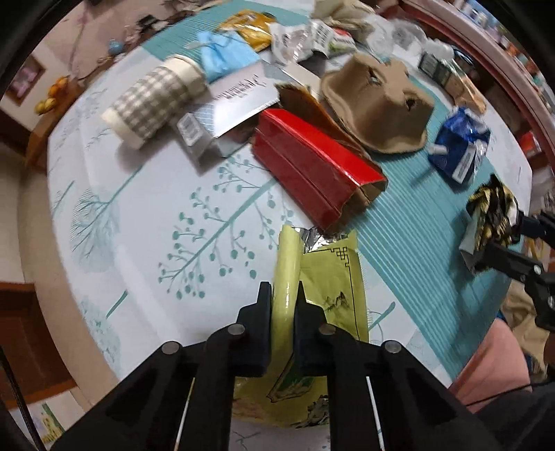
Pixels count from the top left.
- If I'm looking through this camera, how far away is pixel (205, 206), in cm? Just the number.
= 11.9
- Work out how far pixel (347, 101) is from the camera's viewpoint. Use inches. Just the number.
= 4.9
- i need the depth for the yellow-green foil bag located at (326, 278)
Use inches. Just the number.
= 4.2
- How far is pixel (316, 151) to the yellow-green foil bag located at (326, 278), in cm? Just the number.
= 6.3
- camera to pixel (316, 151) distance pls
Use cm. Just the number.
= 8.9
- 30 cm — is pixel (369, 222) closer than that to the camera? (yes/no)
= yes
